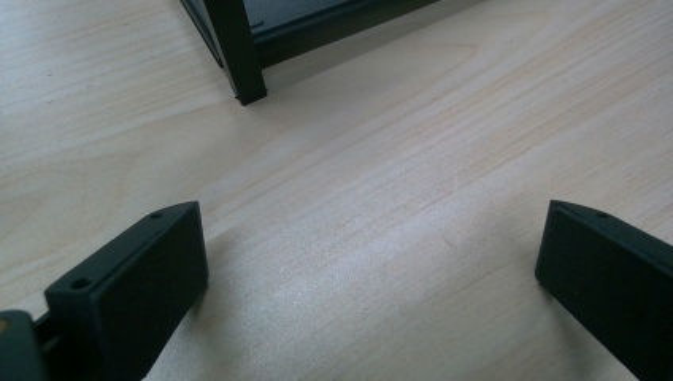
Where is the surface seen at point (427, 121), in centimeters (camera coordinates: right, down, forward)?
(4.3, -3.3, 16.3)

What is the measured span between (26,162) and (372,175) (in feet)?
0.50

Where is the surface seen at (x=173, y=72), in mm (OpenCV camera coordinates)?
(-84, -62, 178)

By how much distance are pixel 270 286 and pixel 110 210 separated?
0.07 metres

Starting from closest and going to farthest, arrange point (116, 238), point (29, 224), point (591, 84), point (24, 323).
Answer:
point (24, 323) < point (116, 238) < point (29, 224) < point (591, 84)

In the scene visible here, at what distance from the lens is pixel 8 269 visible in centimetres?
12.9

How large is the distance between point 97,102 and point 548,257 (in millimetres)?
200

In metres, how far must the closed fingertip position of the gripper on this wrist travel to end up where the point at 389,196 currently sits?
0.03

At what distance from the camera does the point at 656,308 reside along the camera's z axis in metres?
0.07

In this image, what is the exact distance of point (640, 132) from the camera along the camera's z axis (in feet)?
0.53

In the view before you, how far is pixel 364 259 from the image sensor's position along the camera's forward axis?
0.13 meters

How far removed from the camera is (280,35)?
15.9 cm

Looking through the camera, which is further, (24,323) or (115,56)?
(115,56)

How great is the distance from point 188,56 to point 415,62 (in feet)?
0.40

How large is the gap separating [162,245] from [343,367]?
73 millimetres

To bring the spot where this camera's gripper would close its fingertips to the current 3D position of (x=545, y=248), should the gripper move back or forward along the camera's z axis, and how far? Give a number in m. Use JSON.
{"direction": "back", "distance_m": 0.020}

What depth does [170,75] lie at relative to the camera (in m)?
0.18

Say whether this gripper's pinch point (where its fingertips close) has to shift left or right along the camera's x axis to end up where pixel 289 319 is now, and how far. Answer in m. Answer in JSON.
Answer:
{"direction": "left", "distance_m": 0.026}

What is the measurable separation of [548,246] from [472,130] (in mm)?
81

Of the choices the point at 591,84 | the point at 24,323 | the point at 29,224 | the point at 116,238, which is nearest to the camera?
the point at 24,323

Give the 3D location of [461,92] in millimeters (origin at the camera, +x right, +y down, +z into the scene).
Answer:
(62, -49, 172)

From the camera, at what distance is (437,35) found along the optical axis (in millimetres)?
192

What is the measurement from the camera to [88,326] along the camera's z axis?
5.8cm

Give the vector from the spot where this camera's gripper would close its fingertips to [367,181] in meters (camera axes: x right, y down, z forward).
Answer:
(0.004, -0.011, 0.034)

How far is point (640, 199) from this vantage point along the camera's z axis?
144mm

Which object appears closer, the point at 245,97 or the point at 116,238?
the point at 116,238

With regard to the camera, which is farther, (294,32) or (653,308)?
(294,32)
